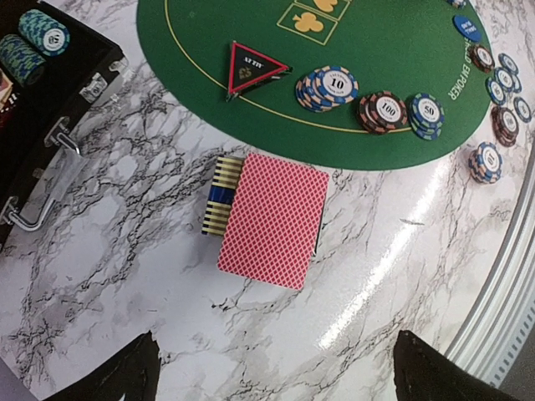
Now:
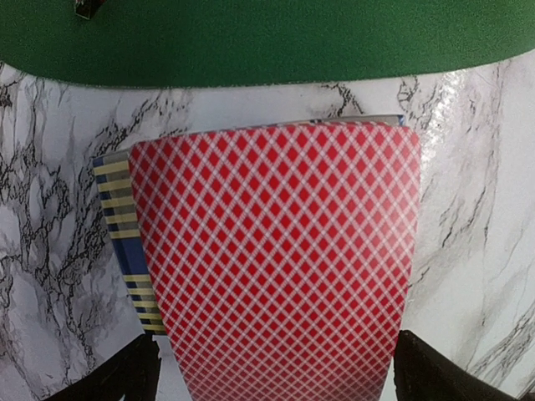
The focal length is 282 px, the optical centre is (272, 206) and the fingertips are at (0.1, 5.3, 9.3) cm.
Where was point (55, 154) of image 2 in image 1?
[184, 147]
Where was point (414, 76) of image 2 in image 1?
[341, 169]
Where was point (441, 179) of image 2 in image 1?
[345, 211]
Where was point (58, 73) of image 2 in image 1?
[202, 115]
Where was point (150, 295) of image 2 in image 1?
[218, 213]
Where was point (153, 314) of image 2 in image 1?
[213, 223]
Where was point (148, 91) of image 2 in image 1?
[241, 142]
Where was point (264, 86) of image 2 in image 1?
[285, 157]
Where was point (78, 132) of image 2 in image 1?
[202, 143]
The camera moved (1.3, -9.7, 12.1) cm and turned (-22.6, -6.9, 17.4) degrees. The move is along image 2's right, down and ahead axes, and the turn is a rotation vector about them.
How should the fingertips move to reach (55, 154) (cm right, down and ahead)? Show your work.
In image 1: (184, 147)
Lens distortion: too large to triangulate
Estimated depth: about 9.2 cm
Right of the camera: about -9.0 cm
Down from the camera: about -2.1 cm
Offset = (right, down, depth) - fingertips = (-9.0, -2.1, 9.2) - (0.1, 5.3, 9.3) = (-9.1, -7.4, -0.1) cm
Would the fingertips close on that exact spot? no
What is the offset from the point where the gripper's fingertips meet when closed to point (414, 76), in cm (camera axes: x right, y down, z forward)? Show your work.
In image 1: (341, 169)
Lens distortion: too large to triangulate
Estimated depth: about 8.0 cm
Right of the camera: about 4.8 cm
Down from the camera: about -4.4 cm
Offset = (right, down, depth) - fingertips = (4.8, -4.4, 8.0) - (0.1, 5.3, 9.3) = (4.7, -9.7, -1.3) cm
Would the fingertips close on that exact spot? no
